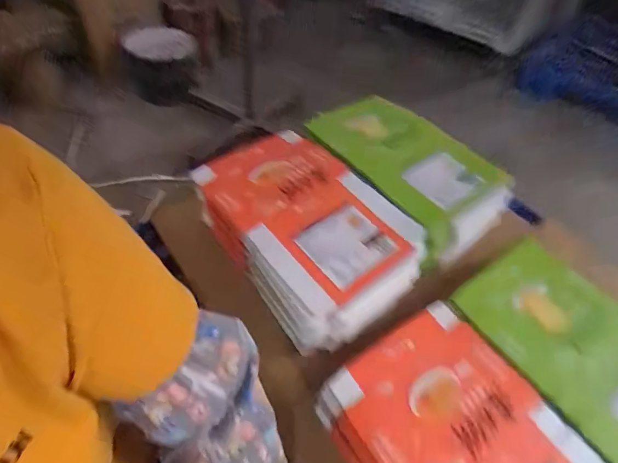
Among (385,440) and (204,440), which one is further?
(385,440)

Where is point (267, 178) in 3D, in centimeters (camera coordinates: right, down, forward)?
(-9.5, -12.1, 80.1)

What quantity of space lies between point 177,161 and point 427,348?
101.0 cm

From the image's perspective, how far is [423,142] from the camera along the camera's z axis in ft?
3.09

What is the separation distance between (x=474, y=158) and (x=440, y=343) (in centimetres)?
45.8

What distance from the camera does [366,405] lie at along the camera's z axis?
22.72 inches

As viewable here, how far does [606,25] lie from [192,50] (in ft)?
5.30

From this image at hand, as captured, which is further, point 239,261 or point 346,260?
point 239,261

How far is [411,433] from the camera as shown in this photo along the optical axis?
55.5 cm

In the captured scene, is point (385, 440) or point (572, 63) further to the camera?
point (572, 63)

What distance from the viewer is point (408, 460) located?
0.53 meters

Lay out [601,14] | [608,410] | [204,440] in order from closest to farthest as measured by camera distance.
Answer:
1. [204,440]
2. [608,410]
3. [601,14]

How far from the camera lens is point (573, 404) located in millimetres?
634

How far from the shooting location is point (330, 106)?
1.07 m

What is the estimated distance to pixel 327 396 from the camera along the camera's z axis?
0.59 metres

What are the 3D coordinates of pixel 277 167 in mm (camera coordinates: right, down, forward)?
(-76, -154, 841)

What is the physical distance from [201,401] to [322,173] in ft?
1.99

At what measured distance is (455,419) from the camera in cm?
56.6

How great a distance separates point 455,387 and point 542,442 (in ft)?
0.45

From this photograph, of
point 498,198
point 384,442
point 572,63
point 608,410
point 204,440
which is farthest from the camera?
point 572,63

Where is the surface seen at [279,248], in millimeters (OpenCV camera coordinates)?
(-58, 33, 689)

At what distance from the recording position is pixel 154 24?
1.67 m

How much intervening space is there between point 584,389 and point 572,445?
4.85 inches
